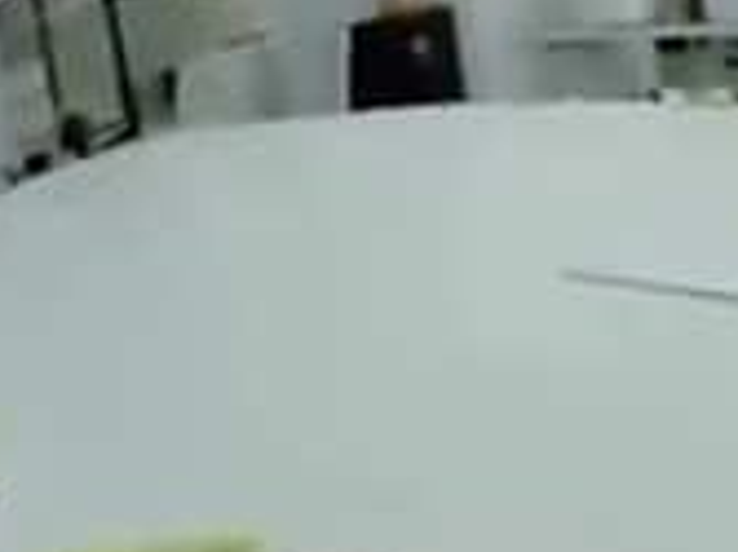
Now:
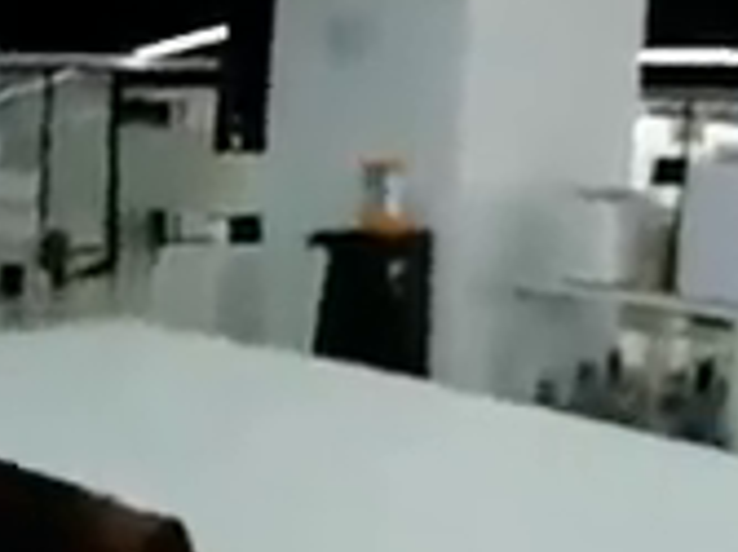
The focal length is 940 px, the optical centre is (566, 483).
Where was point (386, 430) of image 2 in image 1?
[438, 138]
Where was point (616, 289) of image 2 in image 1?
[646, 26]
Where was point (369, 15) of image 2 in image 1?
out of view
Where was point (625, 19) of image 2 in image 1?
out of view
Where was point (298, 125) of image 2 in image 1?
out of view
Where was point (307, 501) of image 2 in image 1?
[368, 193]
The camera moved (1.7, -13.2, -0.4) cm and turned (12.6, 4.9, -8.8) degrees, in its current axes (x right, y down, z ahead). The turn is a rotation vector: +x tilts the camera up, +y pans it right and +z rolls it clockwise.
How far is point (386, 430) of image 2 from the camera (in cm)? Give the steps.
Match in image 1: (438, 138)
Lens distortion: too large to triangulate
Estimated depth ≈ 109.1 cm
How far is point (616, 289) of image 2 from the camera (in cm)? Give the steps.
Match in image 1: (646, 26)
Lens distortion: too large to triangulate
Estimated depth ≈ 264.2 cm
